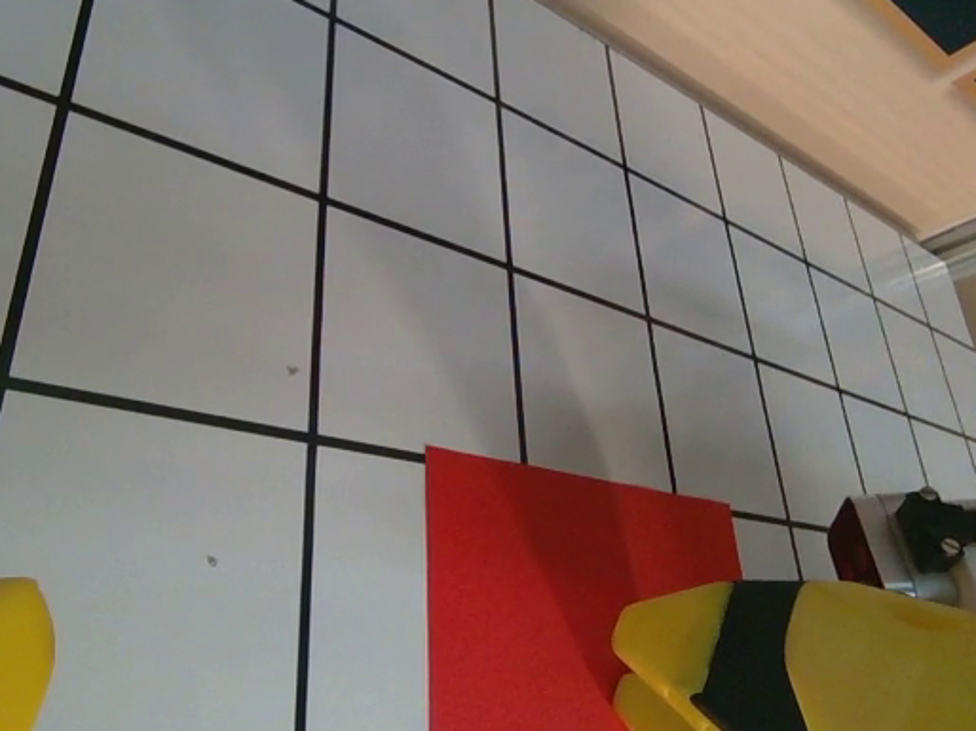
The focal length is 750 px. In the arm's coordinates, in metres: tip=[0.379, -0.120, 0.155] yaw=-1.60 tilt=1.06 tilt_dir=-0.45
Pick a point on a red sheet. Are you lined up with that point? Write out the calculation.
Red sheet: at (538, 553)
Where the gripper would land if it went straight down: (95, 670)
Gap right in the image ~ 0.165 m
Gap up in the image ~ 0.048 m
Image right, in the arm's axes = (cos(yaw), sin(yaw)) = (cos(-1.60), sin(-1.60)) = (-0.029, -1.000)
Image up, in the arm's axes = (-sin(yaw), cos(yaw)) = (1.000, -0.029)
Move = gap right * image right + gap up * image up = 0.165 * (-0.029, -1.000) + 0.048 * (1.000, -0.029) = (0.043, -0.166) m
New position = tip + move = (0.379, -0.120) + (0.043, -0.166) = (0.422, -0.286) m
Length of the move = sqrt(0.043**2 + (-0.166)**2) = 0.171 m
Lined up (within 0.02 m)? 0.171 >= 0.02, so no
